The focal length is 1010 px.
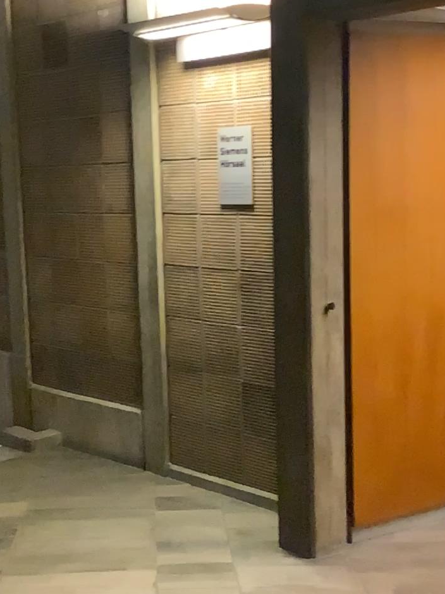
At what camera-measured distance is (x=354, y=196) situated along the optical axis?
404 centimetres

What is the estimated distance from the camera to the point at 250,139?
4.41 meters

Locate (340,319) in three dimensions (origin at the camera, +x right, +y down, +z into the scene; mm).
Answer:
(465, 89, 4036)

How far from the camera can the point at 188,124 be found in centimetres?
470

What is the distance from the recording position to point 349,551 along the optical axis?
4057 millimetres

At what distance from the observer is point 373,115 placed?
4.06m

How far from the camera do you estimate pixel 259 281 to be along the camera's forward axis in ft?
14.7

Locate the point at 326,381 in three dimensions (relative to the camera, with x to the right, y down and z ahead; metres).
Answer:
(0.41, 0.33, 4.02)

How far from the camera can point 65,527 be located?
4343mm

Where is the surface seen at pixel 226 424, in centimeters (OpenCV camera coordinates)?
(2, 59, 470)

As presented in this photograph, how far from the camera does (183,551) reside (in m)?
4.05

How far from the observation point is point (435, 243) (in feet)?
14.2
